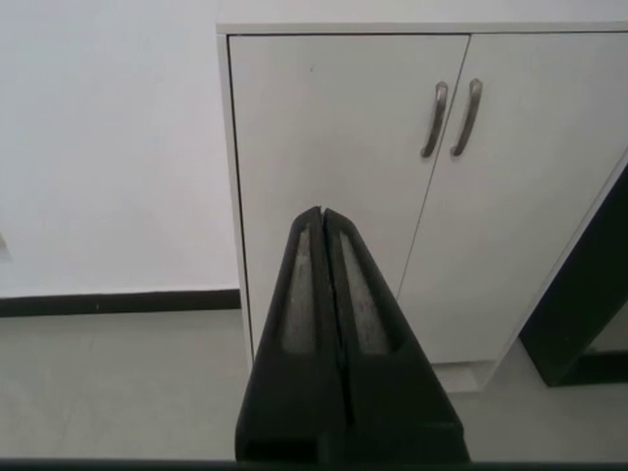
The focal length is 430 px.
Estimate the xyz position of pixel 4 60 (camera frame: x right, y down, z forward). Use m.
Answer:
(-0.555, -0.313, 0.724)

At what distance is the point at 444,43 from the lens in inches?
19.61

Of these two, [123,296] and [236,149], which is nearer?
[236,149]

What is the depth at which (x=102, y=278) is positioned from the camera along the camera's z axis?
1078mm

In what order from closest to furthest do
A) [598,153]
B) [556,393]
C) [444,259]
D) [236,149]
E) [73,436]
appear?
1. [236,149]
2. [598,153]
3. [444,259]
4. [73,436]
5. [556,393]

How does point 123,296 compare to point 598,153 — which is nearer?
point 598,153

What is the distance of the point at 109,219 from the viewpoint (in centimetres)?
96.3

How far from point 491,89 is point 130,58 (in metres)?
0.61

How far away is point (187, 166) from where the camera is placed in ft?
2.95

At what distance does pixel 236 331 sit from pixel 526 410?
2.478 ft

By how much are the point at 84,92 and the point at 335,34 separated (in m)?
0.55

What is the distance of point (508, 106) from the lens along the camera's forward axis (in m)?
0.56

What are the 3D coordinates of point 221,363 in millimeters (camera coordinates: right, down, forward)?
(-242, 330, 1081)

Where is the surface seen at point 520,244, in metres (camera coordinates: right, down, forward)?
(0.344, 0.015, 0.737)

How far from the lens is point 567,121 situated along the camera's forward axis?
0.59m

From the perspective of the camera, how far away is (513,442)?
1006 millimetres

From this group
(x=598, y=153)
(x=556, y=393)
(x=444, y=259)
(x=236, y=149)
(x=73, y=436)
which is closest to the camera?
(x=236, y=149)

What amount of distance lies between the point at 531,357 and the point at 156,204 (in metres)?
1.04

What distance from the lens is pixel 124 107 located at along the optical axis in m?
0.80

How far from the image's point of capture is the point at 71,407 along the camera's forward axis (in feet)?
3.18

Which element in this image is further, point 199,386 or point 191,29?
point 199,386

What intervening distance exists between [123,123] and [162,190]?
0.551 ft

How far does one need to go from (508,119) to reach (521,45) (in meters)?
0.10
